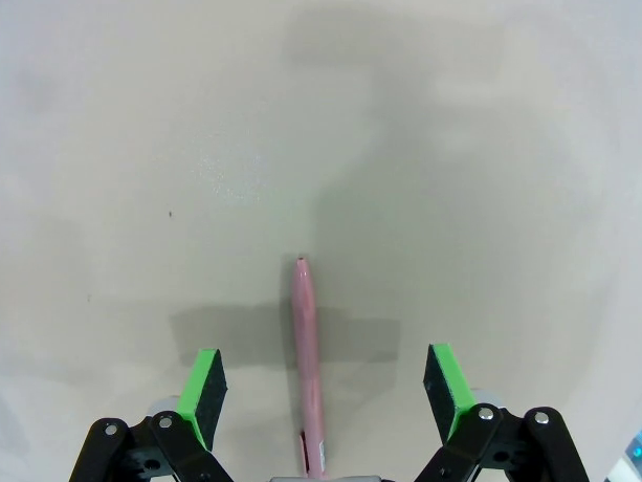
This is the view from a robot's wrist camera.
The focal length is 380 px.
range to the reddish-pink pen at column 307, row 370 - 16 centimeters
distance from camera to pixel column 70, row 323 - 15 centimeters
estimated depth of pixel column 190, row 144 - 13 centimeters
